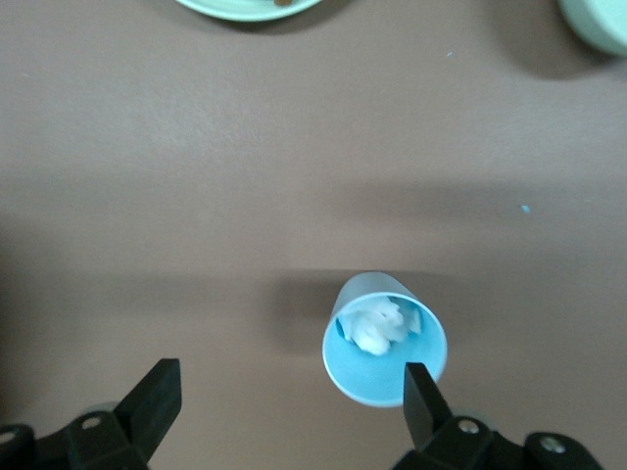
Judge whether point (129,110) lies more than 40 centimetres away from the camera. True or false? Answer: false
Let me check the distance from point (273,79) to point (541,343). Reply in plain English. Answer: The segment joining point (273,79) and point (541,343) has a length of 31.2 centimetres.
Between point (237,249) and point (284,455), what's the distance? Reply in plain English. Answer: The distance separating point (237,249) and point (284,455) is roughly 20.0 centimetres.
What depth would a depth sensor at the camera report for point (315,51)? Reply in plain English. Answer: The scene depth at point (315,51) is 28.1 centimetres.
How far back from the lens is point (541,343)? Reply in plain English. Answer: The camera sees point (541,343) at a depth of 32.7 centimetres.
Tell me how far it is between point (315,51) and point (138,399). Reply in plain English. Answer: Point (138,399) lies at a distance from point (315,51) of about 25.6 centimetres.
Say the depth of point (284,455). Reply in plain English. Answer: Along the camera's viewing axis, point (284,455) is 35.1 centimetres out.
